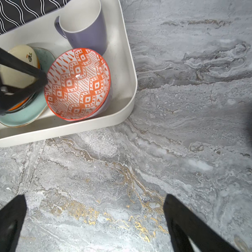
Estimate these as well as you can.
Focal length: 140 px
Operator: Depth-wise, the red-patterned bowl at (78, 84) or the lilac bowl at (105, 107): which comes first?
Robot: the lilac bowl
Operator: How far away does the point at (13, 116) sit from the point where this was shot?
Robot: ~28.1 cm
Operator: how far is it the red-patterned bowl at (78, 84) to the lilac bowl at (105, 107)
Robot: ~9.8 cm
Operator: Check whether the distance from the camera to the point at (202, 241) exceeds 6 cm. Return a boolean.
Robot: true
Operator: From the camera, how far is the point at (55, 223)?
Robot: ~24.8 cm
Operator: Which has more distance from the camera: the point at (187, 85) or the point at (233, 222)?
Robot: the point at (187, 85)
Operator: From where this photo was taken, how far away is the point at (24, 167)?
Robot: ~27.8 cm
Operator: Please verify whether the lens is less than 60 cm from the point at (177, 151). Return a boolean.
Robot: true
